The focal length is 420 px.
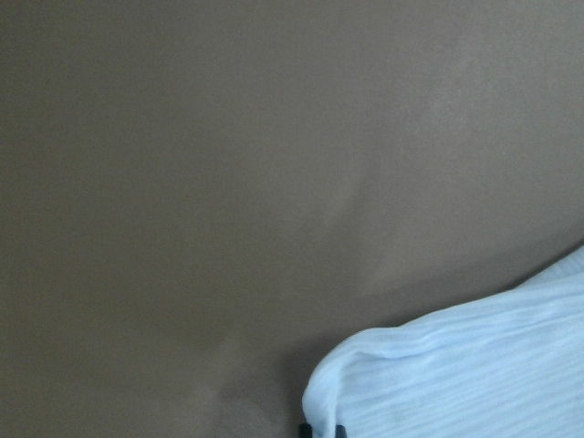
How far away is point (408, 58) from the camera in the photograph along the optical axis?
0.544 feet

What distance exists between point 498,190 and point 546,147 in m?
0.030

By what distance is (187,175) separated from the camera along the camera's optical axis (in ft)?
0.496

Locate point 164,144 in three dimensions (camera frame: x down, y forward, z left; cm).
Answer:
(-2.7, 14.9, 4.5)

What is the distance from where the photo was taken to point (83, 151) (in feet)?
0.473

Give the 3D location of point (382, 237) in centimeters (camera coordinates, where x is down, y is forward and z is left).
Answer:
(0.6, 16.6, -3.5)

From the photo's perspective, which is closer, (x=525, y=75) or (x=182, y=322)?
(x=182, y=322)

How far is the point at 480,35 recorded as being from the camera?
0.172m

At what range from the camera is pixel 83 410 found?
0.146 meters

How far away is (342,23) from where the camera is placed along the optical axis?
161 millimetres

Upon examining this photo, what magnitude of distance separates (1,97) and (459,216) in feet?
0.562

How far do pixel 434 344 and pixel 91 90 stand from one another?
157 mm

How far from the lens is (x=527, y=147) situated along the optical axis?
0.179 m

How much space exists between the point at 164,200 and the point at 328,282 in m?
0.068

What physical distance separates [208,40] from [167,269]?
83 mm

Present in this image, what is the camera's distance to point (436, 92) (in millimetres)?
169

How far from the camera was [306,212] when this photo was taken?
0.523ft

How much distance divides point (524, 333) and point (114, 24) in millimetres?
198

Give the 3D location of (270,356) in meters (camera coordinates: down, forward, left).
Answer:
(0.050, 0.158, 0.008)

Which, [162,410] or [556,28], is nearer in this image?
[162,410]
